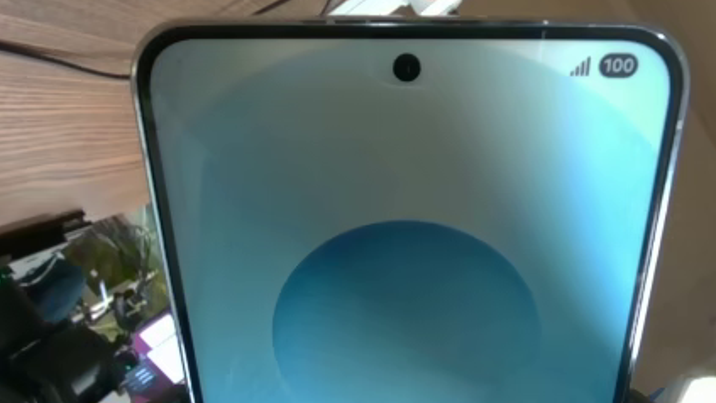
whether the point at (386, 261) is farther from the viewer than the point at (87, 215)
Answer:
no
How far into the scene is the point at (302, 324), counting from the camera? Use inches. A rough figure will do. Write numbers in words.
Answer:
three inches
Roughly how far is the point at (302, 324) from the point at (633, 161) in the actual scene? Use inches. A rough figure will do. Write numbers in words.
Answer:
two inches
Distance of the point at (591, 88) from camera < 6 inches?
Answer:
yes
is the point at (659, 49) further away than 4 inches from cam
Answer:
no
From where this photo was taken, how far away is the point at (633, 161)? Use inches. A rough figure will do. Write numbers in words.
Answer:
three inches
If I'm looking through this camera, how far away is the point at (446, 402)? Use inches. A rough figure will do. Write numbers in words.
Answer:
three inches
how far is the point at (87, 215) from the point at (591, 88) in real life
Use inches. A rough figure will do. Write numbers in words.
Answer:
twenty-seven inches
